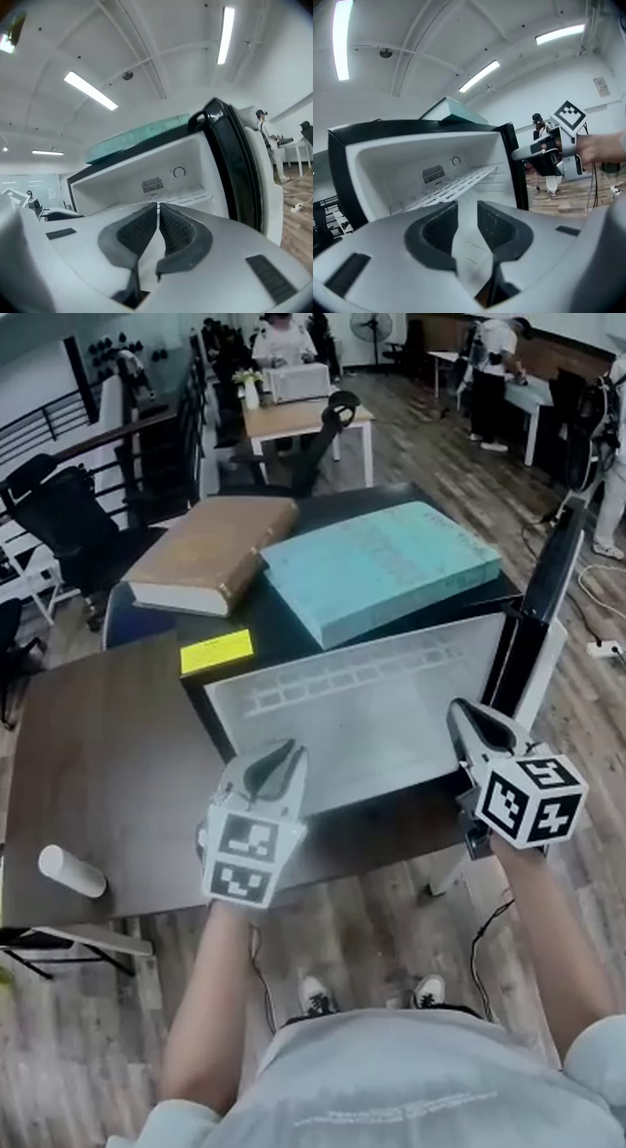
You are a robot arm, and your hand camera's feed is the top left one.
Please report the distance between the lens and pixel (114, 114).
2.76 m.
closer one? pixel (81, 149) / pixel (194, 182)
Pixel (194, 182).
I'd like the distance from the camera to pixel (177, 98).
2.59 m.
